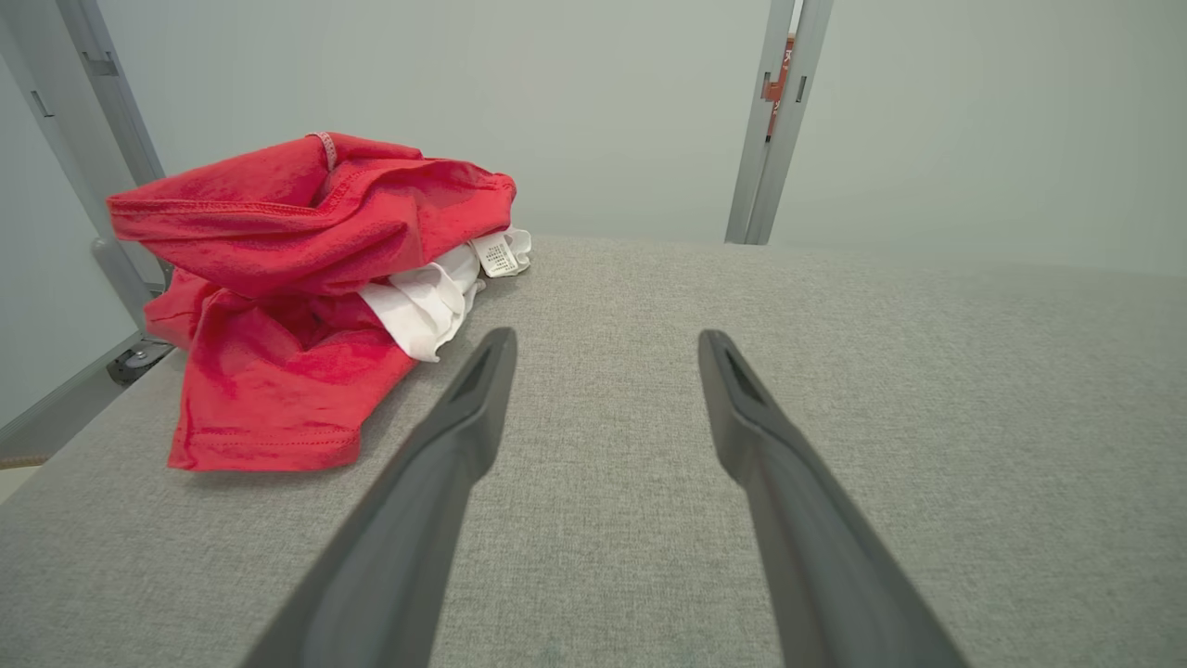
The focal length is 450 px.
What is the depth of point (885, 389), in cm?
27.0
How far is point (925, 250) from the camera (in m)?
0.761
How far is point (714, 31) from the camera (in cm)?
61.0
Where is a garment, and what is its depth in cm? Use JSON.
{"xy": [311, 216], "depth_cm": 23.5}
